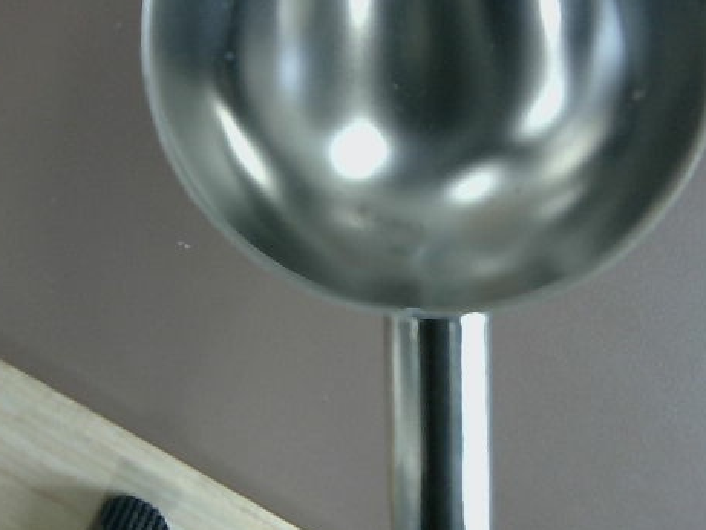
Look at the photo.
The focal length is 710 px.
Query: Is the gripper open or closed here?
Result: can't tell, no jaws clearly visible
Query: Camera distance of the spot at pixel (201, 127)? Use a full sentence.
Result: The distance from the camera to the spot at pixel (201, 127) comes out to 12.8 cm.
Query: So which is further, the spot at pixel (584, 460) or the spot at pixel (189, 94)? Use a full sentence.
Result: Looking at the spot at pixel (584, 460) and the spot at pixel (189, 94), the one further back is the spot at pixel (584, 460).
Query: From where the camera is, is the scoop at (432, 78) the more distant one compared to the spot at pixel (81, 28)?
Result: no
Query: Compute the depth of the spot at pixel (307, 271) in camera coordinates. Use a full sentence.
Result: From the viewpoint of this photo, the spot at pixel (307, 271) is 12.7 cm away.
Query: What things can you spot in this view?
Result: metal scoop, brown surface, pale wood, dark ridged object
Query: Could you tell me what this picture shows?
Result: A shiny, empty metal scoop with a straight handle is seen up close over a plain brownish surface, with pale wood and a dark ridged object in the lower left corner.
